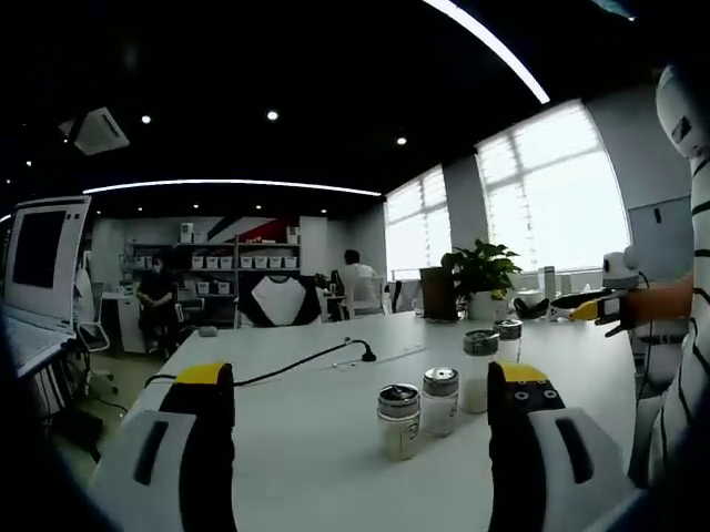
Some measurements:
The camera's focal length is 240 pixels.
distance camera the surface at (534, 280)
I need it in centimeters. Roughly 184 cm from the viewpoint.
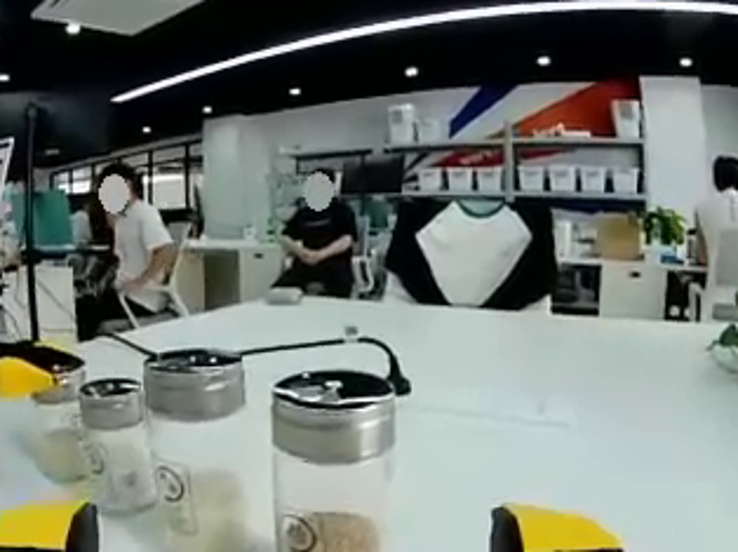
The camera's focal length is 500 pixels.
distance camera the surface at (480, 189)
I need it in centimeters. Roughly 511 cm from the viewpoint.
